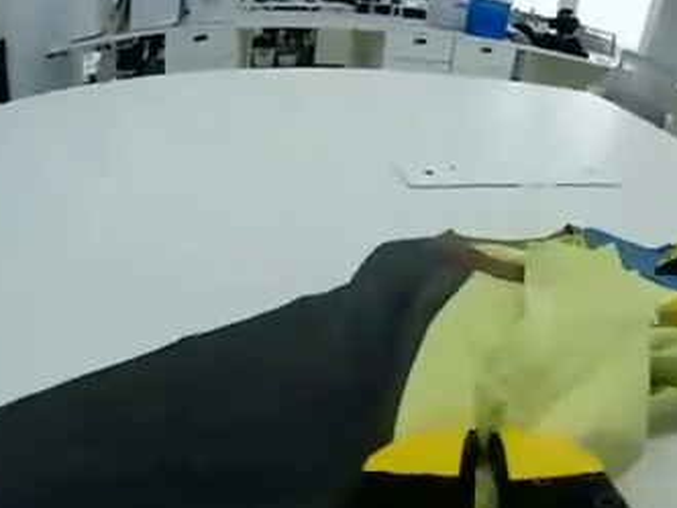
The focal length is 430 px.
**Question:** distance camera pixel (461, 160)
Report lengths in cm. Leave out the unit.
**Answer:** 47.8

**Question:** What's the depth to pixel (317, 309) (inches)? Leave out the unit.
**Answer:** 10.4

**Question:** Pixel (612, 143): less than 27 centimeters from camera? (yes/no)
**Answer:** no

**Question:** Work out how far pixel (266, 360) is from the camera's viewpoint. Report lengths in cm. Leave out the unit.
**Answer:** 23.2

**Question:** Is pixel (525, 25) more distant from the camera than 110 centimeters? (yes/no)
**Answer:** yes

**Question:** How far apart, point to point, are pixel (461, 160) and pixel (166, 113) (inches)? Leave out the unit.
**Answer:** 18.0

